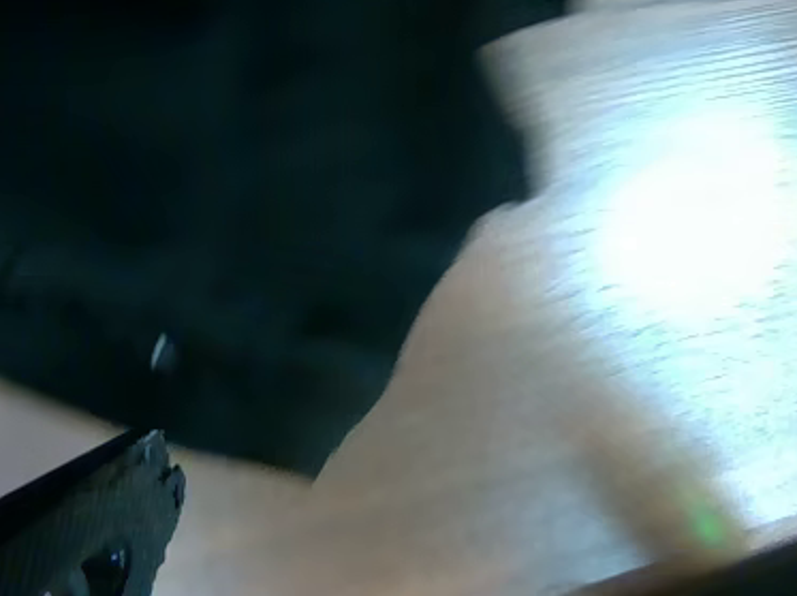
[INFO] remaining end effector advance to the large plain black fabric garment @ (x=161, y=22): 9.5 cm
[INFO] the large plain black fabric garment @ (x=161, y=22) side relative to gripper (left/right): left
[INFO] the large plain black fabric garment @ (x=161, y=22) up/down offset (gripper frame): 4.5 cm up
